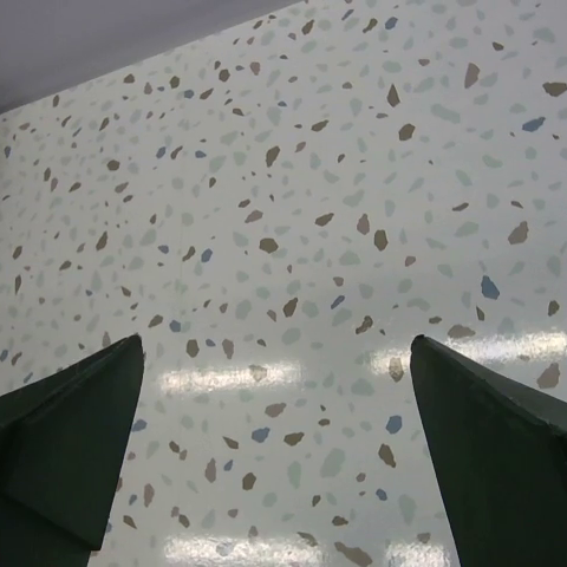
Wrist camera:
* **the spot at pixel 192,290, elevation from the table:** 0.0 cm
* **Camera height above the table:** 41.0 cm
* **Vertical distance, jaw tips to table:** 27.1 cm
